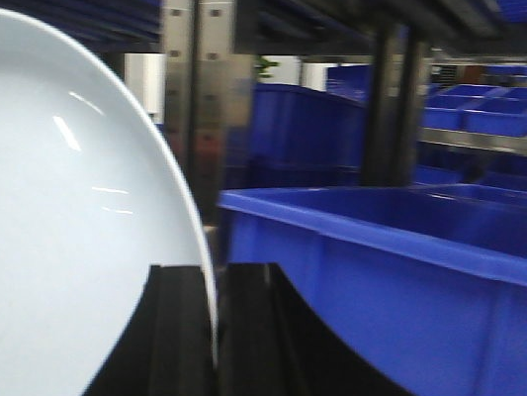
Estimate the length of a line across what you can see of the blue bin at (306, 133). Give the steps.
True size: about 15.0 cm
Endpoints: (304, 164), (310, 90)
Size in the image = sqrt((310 - 304)^2 + (164 - 90)^2) = 74 px
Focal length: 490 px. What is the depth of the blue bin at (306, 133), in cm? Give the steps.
Distance from the camera = focal length * true size / size in the image = 490 * 15.0 / 74 = 99.3 cm
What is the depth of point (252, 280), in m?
0.107
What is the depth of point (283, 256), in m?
0.433
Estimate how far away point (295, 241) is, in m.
0.425
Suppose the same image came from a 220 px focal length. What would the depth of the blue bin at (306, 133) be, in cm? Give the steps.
Distance from the camera = focal length * true size / size in the image = 220 * 15.0 / 74 = 44.6 cm
